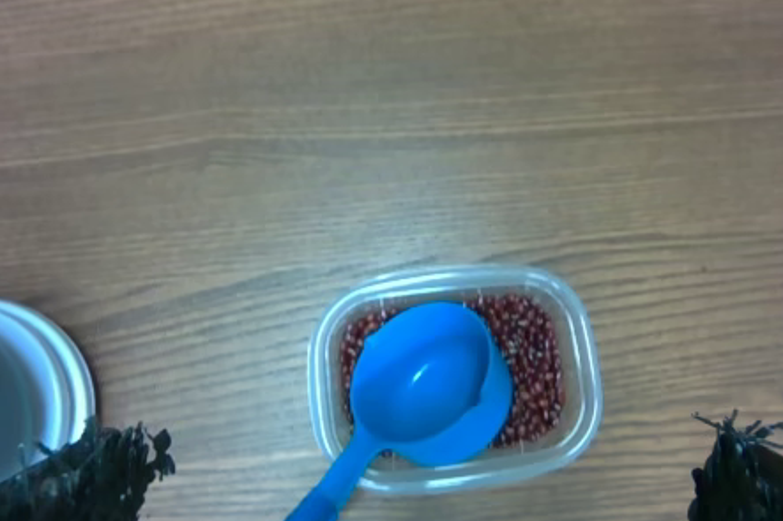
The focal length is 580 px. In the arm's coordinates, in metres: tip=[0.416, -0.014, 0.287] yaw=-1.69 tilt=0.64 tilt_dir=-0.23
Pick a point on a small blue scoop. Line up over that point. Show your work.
Small blue scoop: pixel (432, 384)
Going straight down, the gripper lands at: (400, 405)
Gap right in the image ≈ 0.015 m
Gap up in the image ≈ 0.011 m
Image right, in the arm's axes = (cos(yaw), sin(yaw)) = (cos(-1.69), sin(-1.69)) = (-0.119, -0.993)
Image up, in the arm's axes = (-sin(yaw), cos(yaw)) = (0.993, -0.119)
Move = gap right * image right + gap up * image up = 0.015 * (-0.119, -0.993) + 0.011 * (0.993, -0.119) = (0.009, -0.016) m
New position = tip + move = (0.416, -0.014) + (0.009, -0.016) = (0.425, -0.030) m
Distance to move = sqrt(0.009^2 + (-0.016)^2) = 0.018 m
Lined up already (within 0.02 m)? 0.018 < 0.02, so yes
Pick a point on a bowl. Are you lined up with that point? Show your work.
Bowl: pixel (402, 290)
Going straight down, the gripper lands at: (400, 405)
Gap right in the image ≈ 0.001 m
Gap up in the image ≈ 0.062 m
Image right, in the arm's axes = (cos(yaw), sin(yaw)) = (cos(-1.69), sin(-1.69)) = (-0.119, -0.993)
Image up, in the arm's axes = (-sin(yaw), cos(yaw)) = (0.993, -0.119)
Move = gap right * image right + gap up * image up = 0.001 * (-0.119, -0.993) + 0.062 * (0.993, -0.119) = (0.061, -0.008) m
New position = tip + move = (0.416, -0.014) + (0.061, -0.008) = (0.477, -0.022) m
Distance to move = sqrt(0.061^2 + (-0.008)^2) = 0.062 m
Lined up (within 0.02 m)? 0.062 >= 0.02, so no
